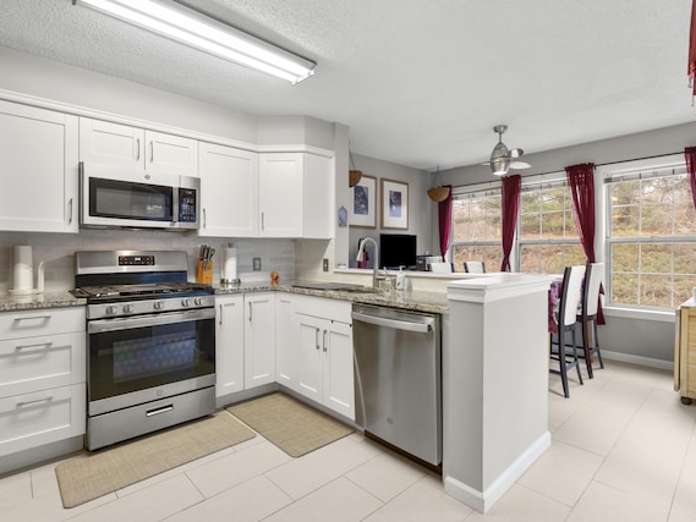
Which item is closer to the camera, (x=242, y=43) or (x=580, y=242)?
(x=242, y=43)

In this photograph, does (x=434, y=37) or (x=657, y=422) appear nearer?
(x=434, y=37)

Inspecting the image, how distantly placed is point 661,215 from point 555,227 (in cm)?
107

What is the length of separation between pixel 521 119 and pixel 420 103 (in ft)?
3.71

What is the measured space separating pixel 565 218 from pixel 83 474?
5380 millimetres

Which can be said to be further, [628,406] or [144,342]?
[628,406]

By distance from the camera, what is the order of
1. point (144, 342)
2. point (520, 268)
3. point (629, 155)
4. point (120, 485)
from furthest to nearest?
point (520, 268) → point (629, 155) → point (144, 342) → point (120, 485)

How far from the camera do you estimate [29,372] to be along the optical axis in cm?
217

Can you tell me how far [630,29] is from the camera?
7.25 feet

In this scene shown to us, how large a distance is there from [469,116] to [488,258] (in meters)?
2.59

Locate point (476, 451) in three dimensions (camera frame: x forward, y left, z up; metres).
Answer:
(1.84, -0.62, -0.92)

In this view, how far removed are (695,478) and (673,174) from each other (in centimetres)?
329

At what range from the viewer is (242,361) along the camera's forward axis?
306 centimetres

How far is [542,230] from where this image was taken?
5094mm

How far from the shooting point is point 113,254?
290 centimetres

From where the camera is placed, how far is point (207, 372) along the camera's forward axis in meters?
2.82

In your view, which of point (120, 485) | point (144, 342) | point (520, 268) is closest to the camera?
point (120, 485)

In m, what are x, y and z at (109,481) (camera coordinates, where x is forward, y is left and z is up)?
(2.05, 1.29, -1.19)

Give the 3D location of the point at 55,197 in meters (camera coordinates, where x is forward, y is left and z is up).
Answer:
(2.51, 1.93, 0.42)

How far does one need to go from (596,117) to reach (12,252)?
496 centimetres

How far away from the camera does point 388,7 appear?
202 cm

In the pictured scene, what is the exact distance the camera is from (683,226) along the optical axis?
4.04m

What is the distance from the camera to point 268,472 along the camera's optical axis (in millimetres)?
2153
